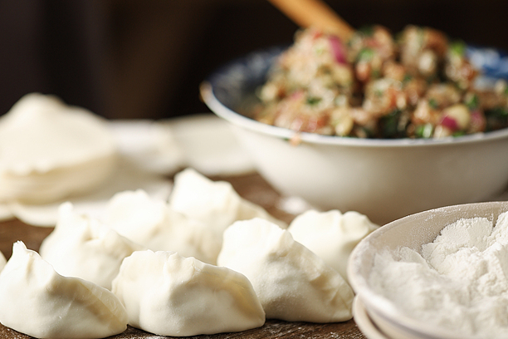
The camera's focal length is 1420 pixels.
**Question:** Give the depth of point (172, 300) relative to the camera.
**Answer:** approximately 63.0 cm

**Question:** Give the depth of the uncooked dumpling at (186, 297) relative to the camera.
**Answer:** approximately 63.0 cm

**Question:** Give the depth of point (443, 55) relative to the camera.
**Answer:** approximately 77.6 cm

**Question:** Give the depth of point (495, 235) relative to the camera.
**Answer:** approximately 61.3 cm

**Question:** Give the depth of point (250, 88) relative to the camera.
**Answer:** approximately 80.7 cm

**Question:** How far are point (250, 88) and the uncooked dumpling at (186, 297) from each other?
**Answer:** approximately 19.8 cm

